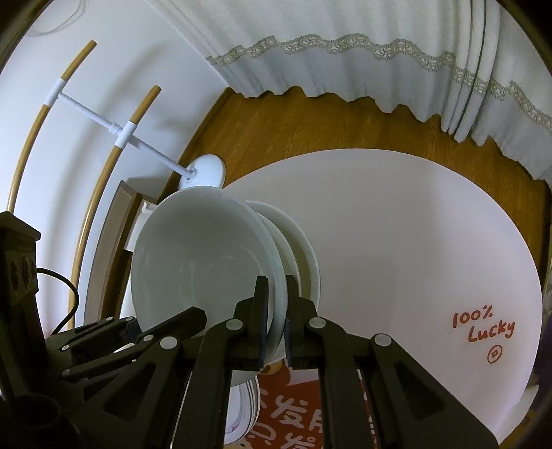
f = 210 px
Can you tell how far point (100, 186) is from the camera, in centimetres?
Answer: 74.0 centimetres
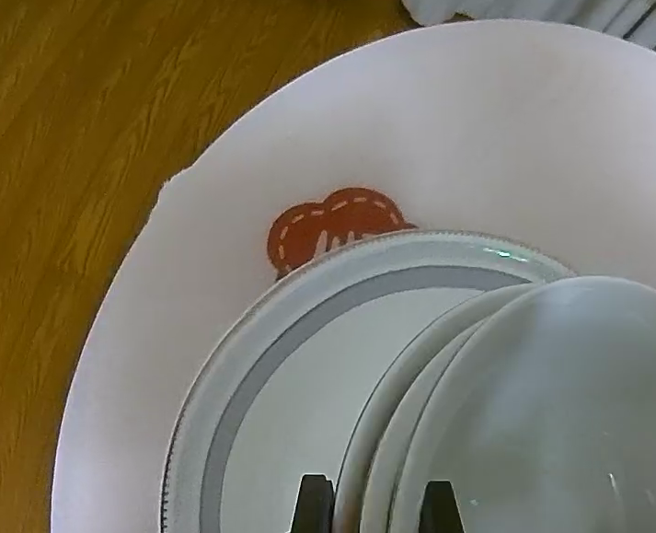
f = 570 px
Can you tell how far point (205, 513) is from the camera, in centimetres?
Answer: 16.4 centimetres
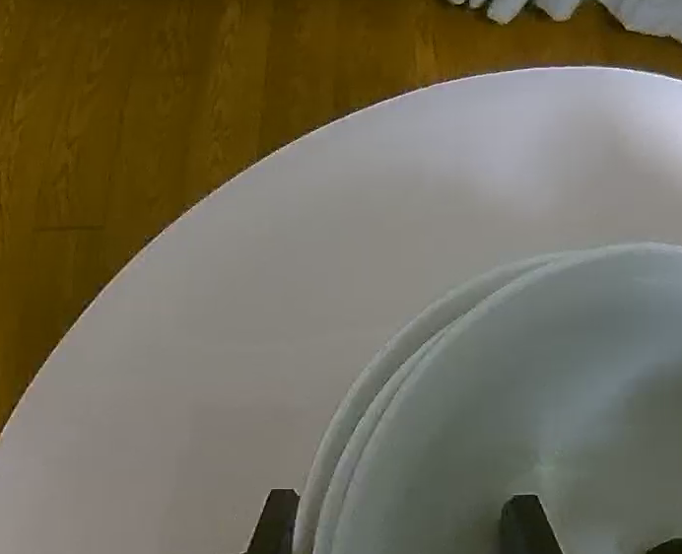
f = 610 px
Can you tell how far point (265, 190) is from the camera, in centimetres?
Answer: 20.0 centimetres
